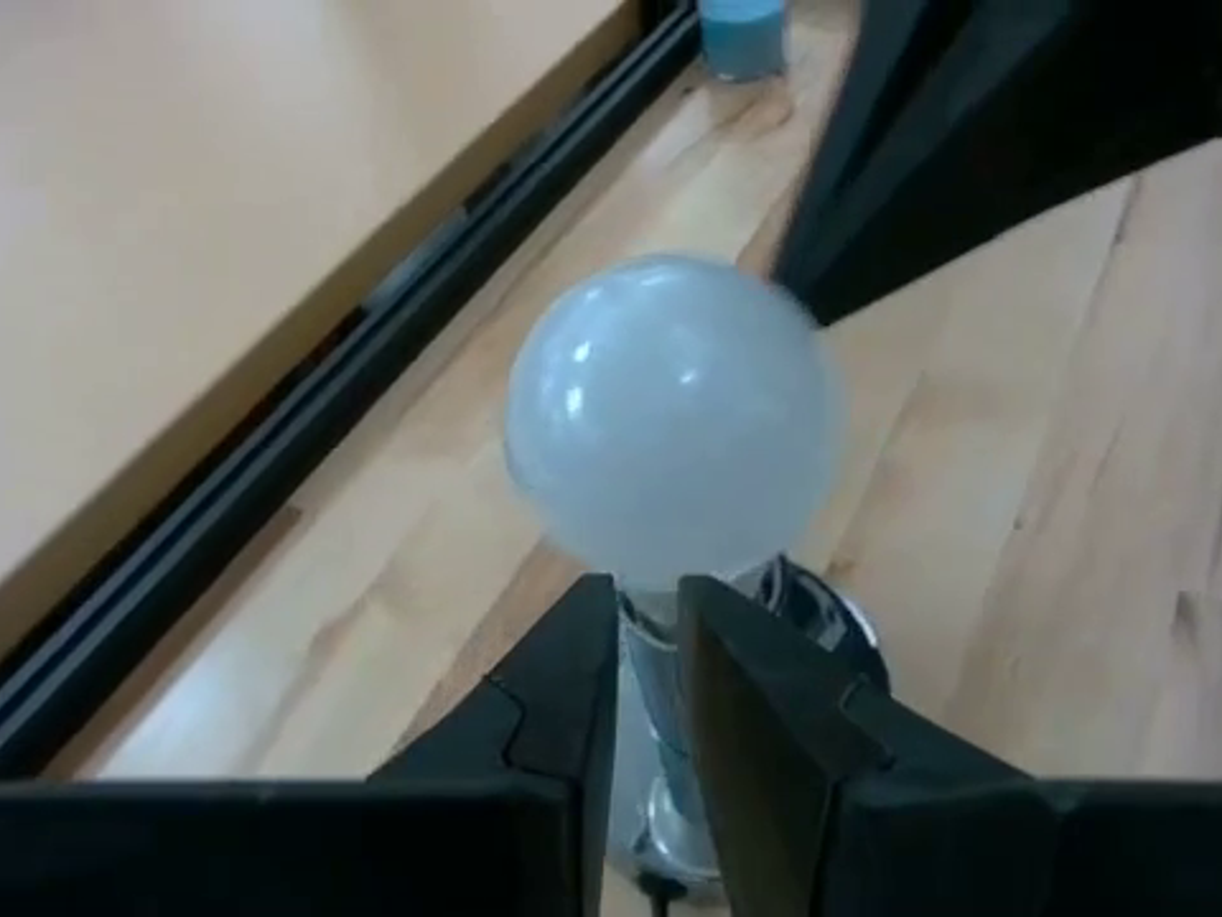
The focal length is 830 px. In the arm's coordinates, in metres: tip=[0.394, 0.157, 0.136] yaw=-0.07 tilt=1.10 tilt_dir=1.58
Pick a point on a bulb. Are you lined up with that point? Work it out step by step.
Bulb: pixel (675, 398)
Where the gripper would land if it went straight down: (704, 899)
Error right in the image ~ 0.007 m (measured in the arm's xy plane; from this camera angle, the point appears left of the landing spot)
Error up in the image ~ 0.031 m
Image right, in the arm's axes = (cos(yaw), sin(yaw)) = (cos(-0.07), sin(-0.07)) = (0.998, -0.070)
Image up, in the arm's axes = (-sin(yaw), cos(yaw)) = (0.070, 0.998)
Move = error right * image right + error up * image up = 0.007 * (0.998, -0.070) + 0.031 * (0.070, 0.998) = (0.009, 0.030) m
New position = tip + move = (0.394, 0.157) + (0.009, 0.030) = (0.403, 0.187) m
Distance to move = sqrt(0.009**2 + 0.030**2) = 0.031 m
Lined up (within 0.02 m)? 0.031 >= 0.02, so no
